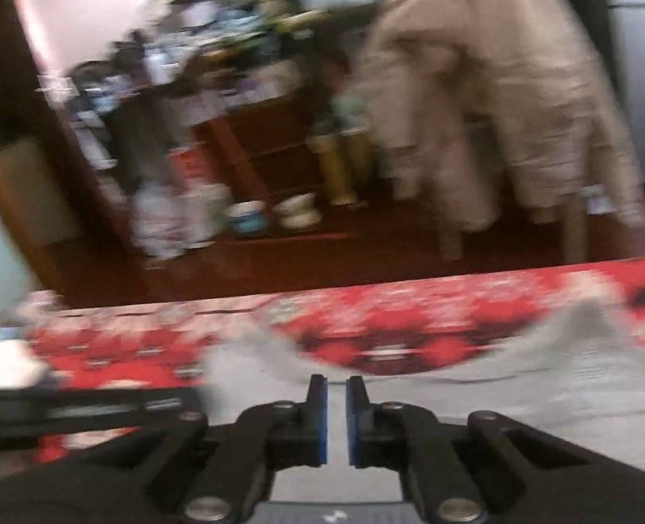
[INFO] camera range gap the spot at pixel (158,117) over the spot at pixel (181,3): 0.47 m.
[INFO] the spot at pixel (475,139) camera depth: 0.92 m.
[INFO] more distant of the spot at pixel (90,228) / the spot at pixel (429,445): The spot at pixel (90,228).
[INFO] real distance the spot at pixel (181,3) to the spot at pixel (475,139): 1.58 m.
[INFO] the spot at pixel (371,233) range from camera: 1.45 m.
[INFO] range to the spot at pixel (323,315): 0.35 m.
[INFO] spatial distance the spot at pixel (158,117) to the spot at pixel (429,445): 2.42 m.
